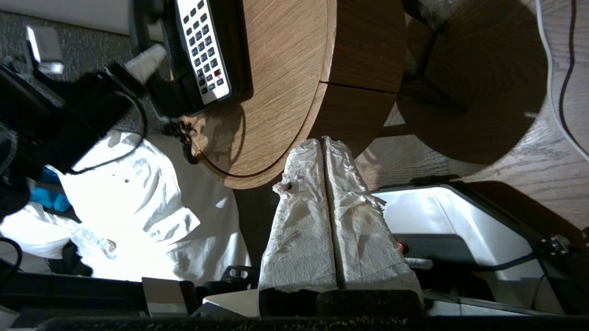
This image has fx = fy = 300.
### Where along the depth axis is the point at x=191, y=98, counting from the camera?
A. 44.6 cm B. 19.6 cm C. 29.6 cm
A.

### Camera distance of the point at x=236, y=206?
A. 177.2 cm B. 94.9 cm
B.

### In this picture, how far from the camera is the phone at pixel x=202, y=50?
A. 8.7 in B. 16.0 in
B.

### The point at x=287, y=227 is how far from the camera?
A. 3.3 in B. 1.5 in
A.

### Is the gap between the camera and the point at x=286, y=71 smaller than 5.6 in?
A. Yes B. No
B.

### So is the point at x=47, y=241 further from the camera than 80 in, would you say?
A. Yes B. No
B.

